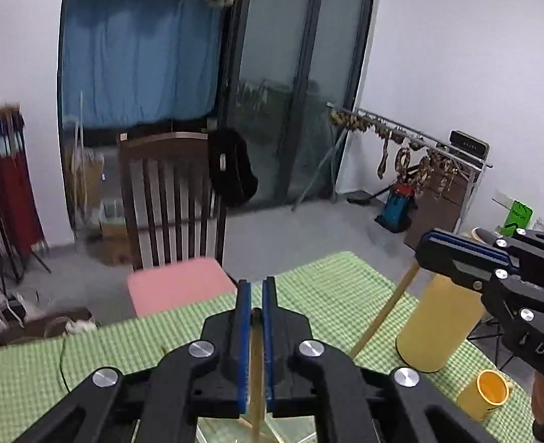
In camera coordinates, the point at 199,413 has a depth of 0.07 m.
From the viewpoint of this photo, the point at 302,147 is 2.59 m away.
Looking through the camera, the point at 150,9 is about 2.14 m away.
